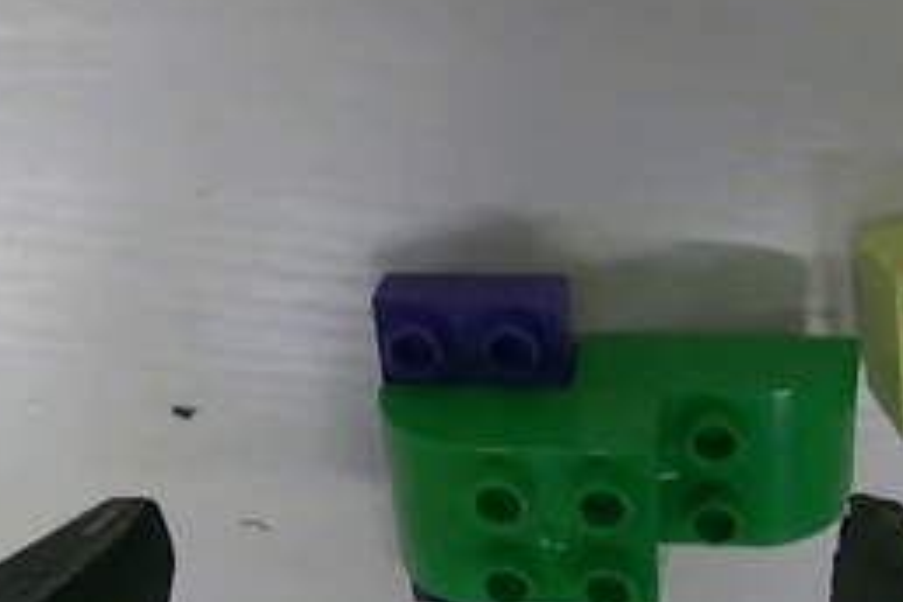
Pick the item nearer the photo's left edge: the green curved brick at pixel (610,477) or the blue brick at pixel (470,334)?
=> the blue brick
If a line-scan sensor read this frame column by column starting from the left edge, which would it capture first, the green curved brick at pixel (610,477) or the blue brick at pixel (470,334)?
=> the blue brick
